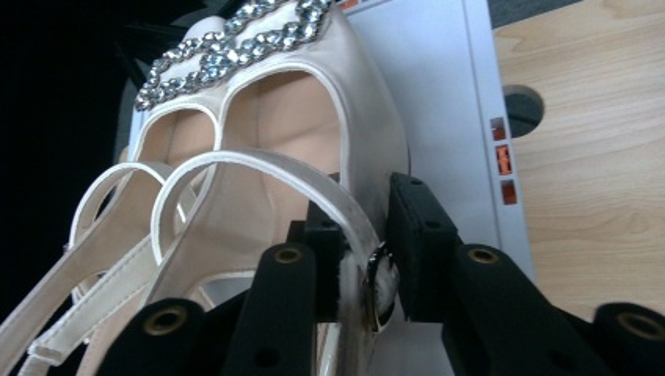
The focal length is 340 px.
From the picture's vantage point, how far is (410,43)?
169 millimetres

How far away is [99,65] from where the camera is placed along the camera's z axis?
1.254 m

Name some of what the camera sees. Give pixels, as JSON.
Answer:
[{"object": "sandal strap", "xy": [345, 207]}]

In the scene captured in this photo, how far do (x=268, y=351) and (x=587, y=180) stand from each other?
298 mm

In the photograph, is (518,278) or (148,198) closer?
(518,278)

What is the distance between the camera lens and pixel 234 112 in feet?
0.559

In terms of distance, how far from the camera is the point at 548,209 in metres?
0.271

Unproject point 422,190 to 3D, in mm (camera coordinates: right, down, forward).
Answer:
(25, 1, 95)

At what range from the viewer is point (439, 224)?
0.256ft

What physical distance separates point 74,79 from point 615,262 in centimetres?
152.7

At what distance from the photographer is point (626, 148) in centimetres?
25.6

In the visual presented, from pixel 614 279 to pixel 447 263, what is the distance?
25.0 centimetres

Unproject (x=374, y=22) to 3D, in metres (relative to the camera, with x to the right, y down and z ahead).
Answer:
(0.023, -0.088, 0.182)

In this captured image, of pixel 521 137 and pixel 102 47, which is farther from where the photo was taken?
pixel 102 47

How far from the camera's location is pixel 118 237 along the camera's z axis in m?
0.171

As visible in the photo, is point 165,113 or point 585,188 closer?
point 165,113

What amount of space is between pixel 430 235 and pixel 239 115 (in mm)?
129

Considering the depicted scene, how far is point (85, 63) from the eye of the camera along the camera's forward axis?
1211mm
